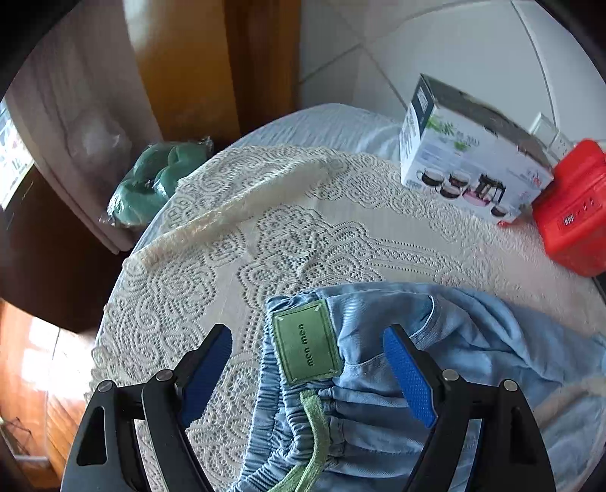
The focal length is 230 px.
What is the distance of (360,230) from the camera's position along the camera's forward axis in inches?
10.07

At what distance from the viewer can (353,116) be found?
0.370 meters

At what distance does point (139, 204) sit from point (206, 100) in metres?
0.272

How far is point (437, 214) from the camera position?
0.267m

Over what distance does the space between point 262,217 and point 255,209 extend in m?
0.013

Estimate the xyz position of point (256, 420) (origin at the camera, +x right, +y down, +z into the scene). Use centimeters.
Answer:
(-4.2, 13.6, 16.3)

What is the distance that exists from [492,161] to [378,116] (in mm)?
262

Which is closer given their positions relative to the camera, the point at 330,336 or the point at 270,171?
the point at 330,336

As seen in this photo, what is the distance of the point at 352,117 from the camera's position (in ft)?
1.205

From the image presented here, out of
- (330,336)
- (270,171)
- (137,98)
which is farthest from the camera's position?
(137,98)

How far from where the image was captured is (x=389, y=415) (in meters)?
0.157

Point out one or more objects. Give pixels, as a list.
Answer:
- lace cloth (303,234)

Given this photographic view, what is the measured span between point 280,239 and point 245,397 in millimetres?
162

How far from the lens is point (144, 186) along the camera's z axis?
41.9 cm

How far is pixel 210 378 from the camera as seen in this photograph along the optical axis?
80 millimetres

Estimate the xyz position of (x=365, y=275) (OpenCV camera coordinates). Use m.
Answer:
(0.061, 0.014, 0.232)

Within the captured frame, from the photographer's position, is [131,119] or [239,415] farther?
[131,119]

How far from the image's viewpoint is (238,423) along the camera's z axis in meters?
0.164
